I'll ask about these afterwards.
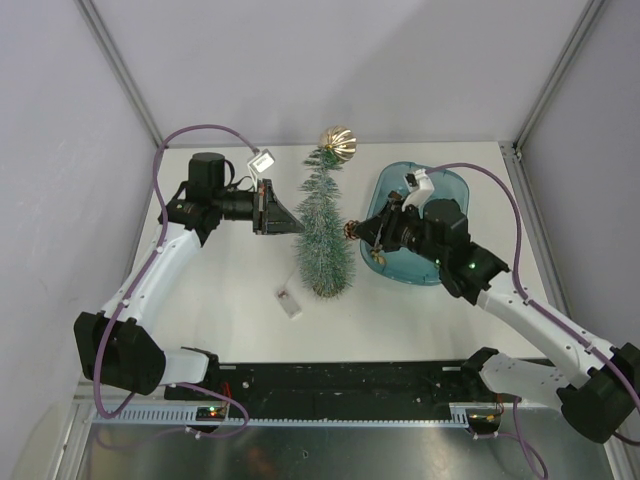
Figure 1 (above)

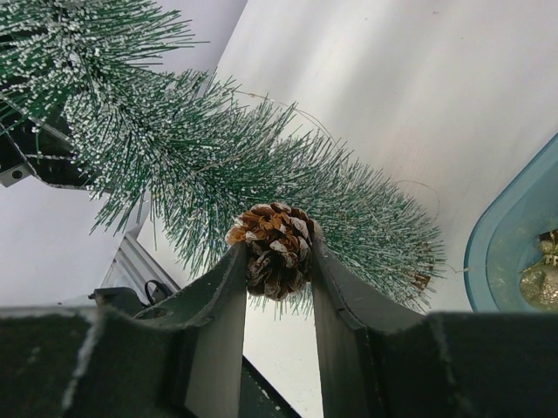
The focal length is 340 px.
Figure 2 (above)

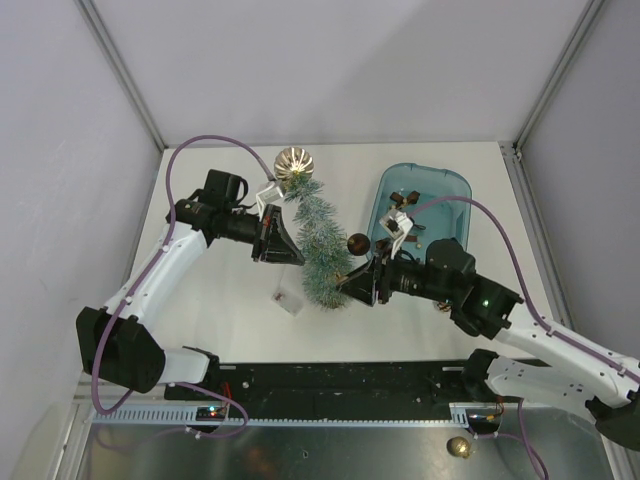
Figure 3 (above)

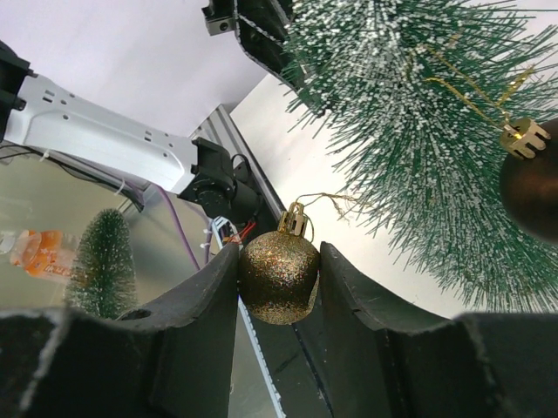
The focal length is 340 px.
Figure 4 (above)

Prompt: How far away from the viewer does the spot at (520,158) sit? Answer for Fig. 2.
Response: 33.2 centimetres.

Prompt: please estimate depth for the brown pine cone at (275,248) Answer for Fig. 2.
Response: 13.7 centimetres.

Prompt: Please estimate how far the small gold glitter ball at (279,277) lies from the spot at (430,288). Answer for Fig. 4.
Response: 29.3 centimetres.

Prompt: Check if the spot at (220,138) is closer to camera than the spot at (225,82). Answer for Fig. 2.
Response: Yes.

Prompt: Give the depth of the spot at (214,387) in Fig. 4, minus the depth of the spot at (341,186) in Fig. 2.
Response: -14.5 centimetres.

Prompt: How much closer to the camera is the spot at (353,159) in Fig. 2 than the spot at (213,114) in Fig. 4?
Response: 31.3 centimetres.

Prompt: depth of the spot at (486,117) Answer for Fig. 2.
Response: 36.0 centimetres.

